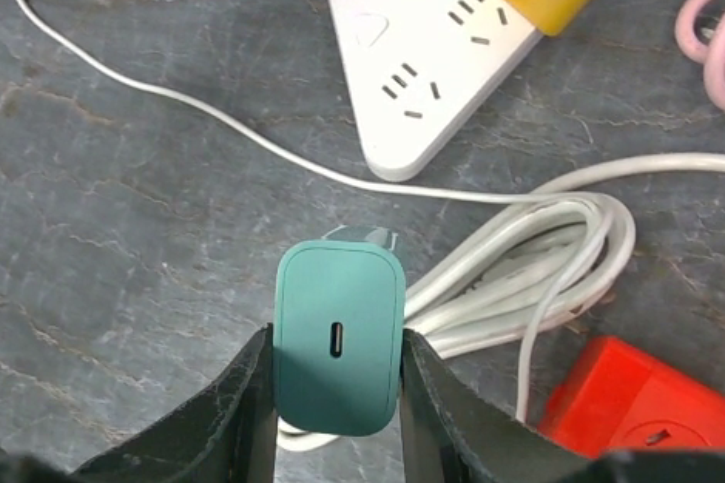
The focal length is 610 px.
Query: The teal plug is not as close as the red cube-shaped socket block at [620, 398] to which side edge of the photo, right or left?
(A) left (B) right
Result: B
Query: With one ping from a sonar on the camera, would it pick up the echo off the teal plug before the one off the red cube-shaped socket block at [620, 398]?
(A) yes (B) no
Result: A
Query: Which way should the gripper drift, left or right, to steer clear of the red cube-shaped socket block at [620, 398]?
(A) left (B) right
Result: A
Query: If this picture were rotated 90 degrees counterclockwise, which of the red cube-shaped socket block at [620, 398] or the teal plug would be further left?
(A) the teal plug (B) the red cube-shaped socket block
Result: A
